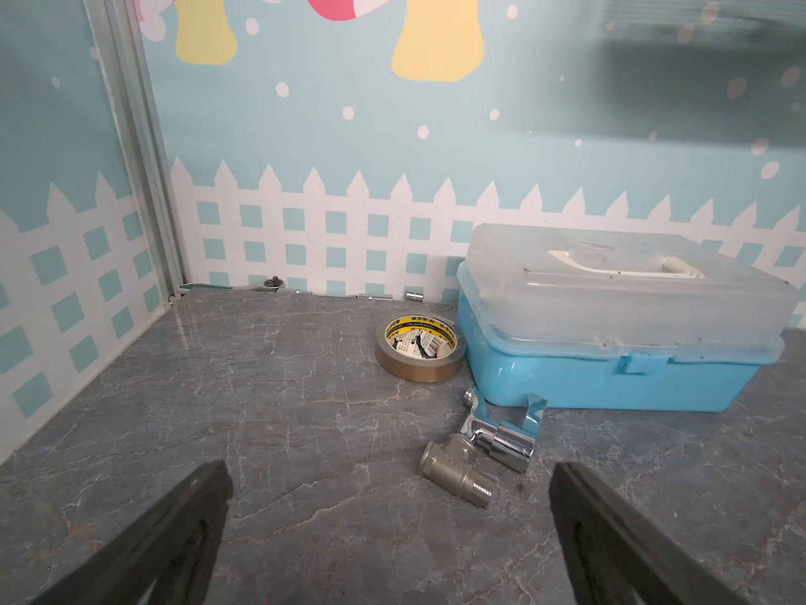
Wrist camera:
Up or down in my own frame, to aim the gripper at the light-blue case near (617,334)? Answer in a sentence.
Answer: Move down.
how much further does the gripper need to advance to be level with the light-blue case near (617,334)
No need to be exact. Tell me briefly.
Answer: Estimated 173 millimeters.
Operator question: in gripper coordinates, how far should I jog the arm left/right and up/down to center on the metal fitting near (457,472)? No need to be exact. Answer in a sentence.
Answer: You'd move 52 millimeters to the right and 125 millimeters down.
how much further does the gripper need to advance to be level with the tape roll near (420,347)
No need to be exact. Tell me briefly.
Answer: Estimated 243 millimeters.
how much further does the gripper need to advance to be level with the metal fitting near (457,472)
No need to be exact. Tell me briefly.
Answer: Estimated 97 millimeters.
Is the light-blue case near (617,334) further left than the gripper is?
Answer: No
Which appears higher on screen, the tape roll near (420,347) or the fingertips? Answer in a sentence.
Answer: The tape roll near (420,347) is higher in the picture.
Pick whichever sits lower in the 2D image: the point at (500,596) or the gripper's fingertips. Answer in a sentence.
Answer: The point at (500,596) is lower in the 2D image.
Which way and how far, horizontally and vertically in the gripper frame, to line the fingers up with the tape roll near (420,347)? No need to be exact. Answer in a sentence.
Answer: To line the gripper up with the tape roll near (420,347) in its own frame, it should move 40 millimeters to the right and 129 millimeters down.
